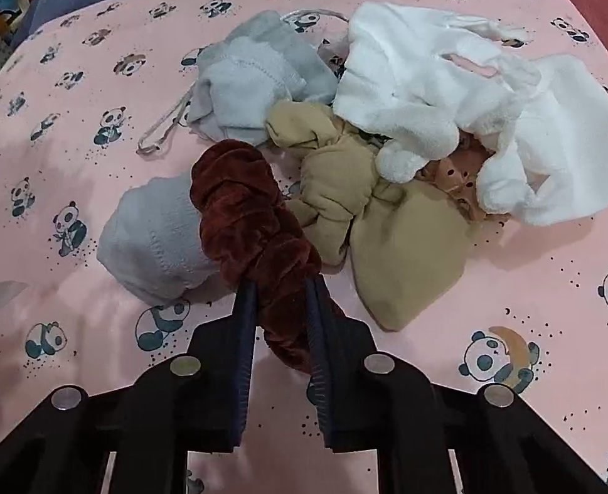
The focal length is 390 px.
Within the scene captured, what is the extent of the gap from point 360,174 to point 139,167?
0.466 feet

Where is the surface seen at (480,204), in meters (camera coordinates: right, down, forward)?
(0.067, -0.015, 0.137)

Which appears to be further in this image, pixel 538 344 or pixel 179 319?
pixel 179 319

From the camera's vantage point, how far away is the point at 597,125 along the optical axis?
131mm

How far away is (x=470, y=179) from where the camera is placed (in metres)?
0.146

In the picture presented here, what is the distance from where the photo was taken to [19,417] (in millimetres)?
161

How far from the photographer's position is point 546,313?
0.493 feet

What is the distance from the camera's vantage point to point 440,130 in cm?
12.6

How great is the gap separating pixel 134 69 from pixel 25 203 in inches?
5.49

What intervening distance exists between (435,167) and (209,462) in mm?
155

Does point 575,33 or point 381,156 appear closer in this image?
point 381,156

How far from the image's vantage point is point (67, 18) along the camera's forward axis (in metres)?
0.376

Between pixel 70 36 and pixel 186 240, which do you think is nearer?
pixel 186 240

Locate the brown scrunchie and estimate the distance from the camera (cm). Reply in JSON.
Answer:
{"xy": [246, 210], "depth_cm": 12.6}

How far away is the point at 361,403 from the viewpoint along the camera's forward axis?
0.076m

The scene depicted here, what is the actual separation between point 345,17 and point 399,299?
216 millimetres

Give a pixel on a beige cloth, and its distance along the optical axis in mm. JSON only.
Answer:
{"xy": [374, 229], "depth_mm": 159}

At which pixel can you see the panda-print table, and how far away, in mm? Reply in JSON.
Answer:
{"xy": [563, 311], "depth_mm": 149}

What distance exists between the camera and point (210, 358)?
8.4 cm

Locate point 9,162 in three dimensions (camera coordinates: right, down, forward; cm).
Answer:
(-24.7, -6.4, 25.3)
